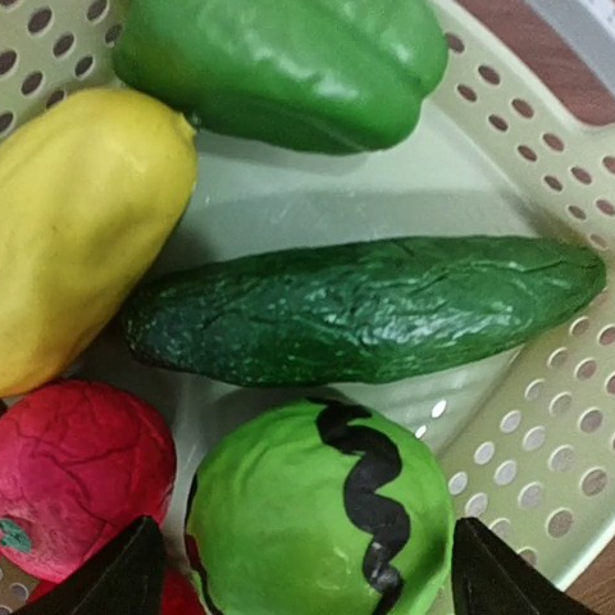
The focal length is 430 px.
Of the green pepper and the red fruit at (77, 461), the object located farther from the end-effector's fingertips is the green pepper.
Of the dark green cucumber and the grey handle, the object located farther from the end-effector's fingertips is the grey handle.
